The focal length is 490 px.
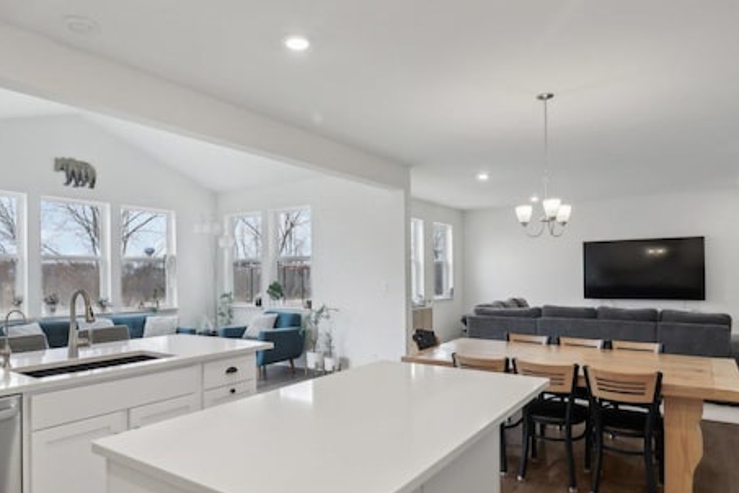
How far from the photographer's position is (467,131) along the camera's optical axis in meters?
4.67

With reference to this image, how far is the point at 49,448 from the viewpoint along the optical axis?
2.13 metres

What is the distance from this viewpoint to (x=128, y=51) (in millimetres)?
2945

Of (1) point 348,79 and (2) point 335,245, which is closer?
(1) point 348,79

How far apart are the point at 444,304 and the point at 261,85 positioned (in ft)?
22.2

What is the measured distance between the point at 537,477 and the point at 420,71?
110 inches

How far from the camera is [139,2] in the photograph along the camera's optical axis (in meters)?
2.46

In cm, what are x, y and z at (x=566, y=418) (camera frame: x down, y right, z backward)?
(111, 127, -310)

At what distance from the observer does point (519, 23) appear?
2.70 metres

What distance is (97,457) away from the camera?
2.29 m

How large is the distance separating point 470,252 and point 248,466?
9.37 meters

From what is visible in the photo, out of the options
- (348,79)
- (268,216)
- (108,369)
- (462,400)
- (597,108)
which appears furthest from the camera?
(268,216)

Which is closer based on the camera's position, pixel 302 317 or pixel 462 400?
pixel 462 400

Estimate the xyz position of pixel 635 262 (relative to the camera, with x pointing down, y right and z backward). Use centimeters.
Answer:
(28, 448, -836)

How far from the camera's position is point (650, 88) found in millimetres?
3668

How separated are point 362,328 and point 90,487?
446 cm

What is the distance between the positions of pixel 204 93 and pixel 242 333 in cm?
445

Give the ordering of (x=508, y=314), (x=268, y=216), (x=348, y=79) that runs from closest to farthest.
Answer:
(x=348, y=79)
(x=508, y=314)
(x=268, y=216)

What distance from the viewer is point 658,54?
3.11 meters

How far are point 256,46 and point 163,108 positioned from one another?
87 centimetres

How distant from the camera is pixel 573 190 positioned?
792 centimetres

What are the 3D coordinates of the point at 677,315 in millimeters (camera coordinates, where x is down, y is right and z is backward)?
(759, 3316, -5303)

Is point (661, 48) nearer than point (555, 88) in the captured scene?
Yes
